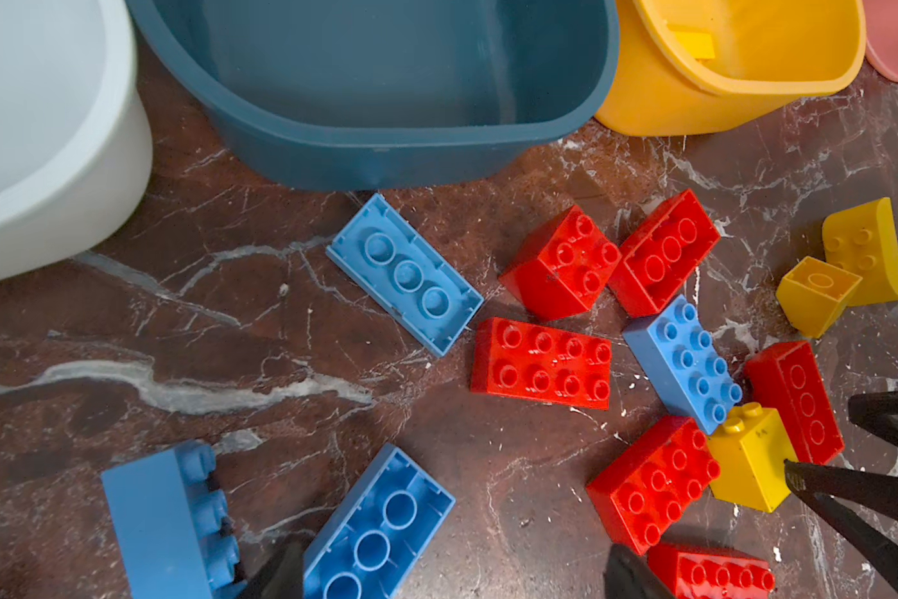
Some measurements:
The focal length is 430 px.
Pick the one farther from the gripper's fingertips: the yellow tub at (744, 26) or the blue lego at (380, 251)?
the yellow tub
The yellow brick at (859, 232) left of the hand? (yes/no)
no
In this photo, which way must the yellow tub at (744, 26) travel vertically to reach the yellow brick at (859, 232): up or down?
down
